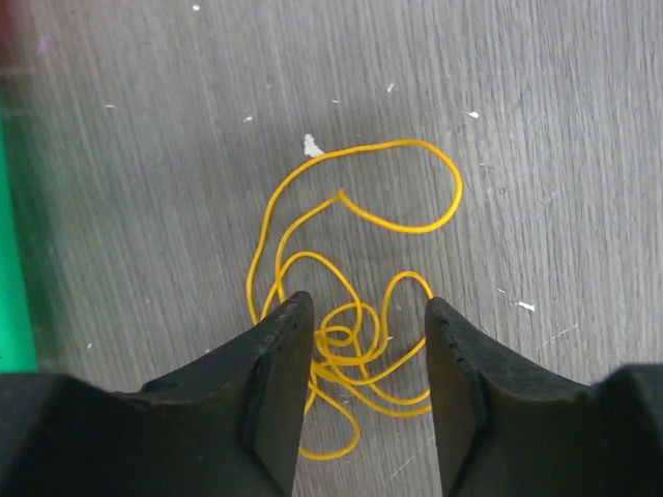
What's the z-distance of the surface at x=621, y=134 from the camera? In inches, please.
6.3 inches

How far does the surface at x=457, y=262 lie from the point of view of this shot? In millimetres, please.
176 millimetres

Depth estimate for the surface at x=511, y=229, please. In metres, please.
0.171 metres

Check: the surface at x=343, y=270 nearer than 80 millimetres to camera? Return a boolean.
False

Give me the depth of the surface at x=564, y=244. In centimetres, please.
16.9 centimetres

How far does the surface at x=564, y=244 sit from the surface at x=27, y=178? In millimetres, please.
220 millimetres

